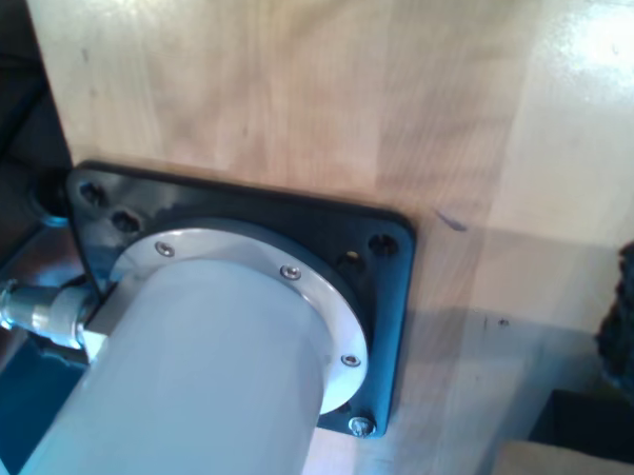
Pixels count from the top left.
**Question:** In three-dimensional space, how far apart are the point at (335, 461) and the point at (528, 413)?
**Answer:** Roughly 11.9 centimetres in a straight line.

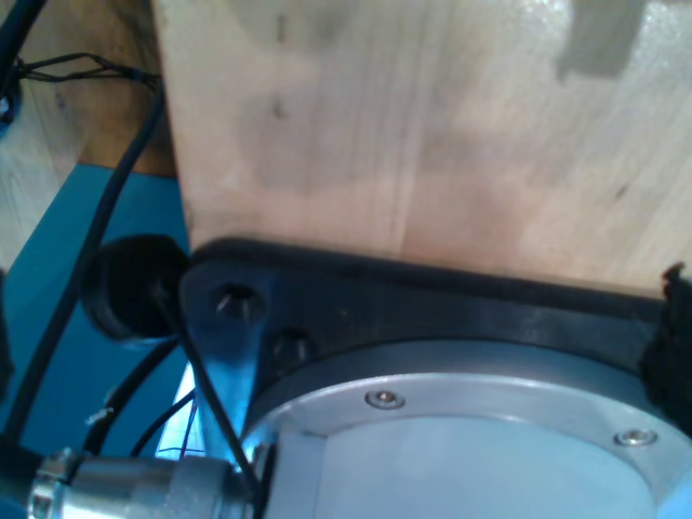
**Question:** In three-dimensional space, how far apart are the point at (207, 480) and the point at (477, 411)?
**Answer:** Roughly 6.2 centimetres in a straight line.

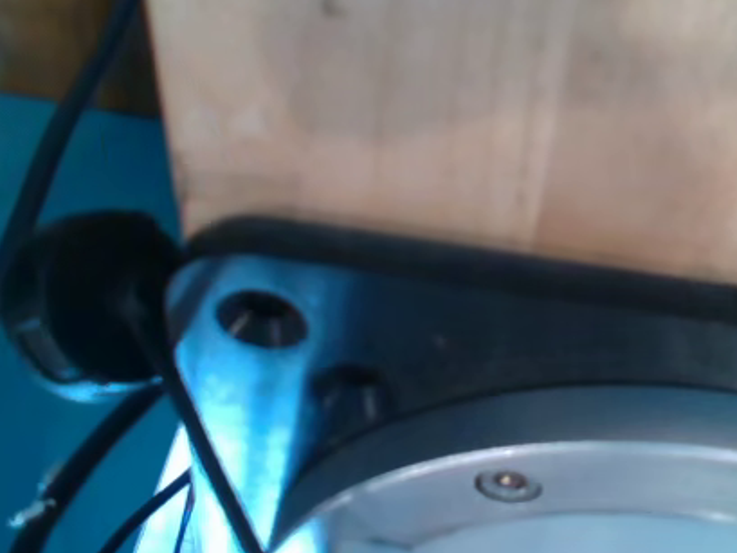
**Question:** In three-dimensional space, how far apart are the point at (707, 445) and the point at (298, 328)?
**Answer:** Roughly 5.3 centimetres in a straight line.

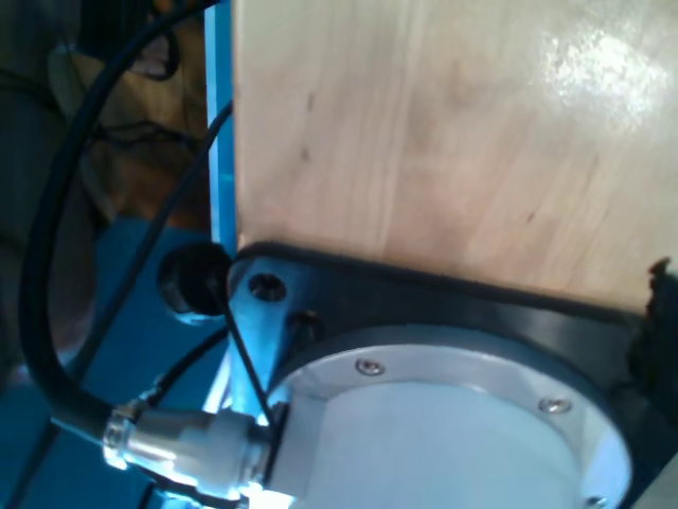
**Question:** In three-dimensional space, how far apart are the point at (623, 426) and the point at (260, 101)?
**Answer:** Roughly 14.9 centimetres in a straight line.

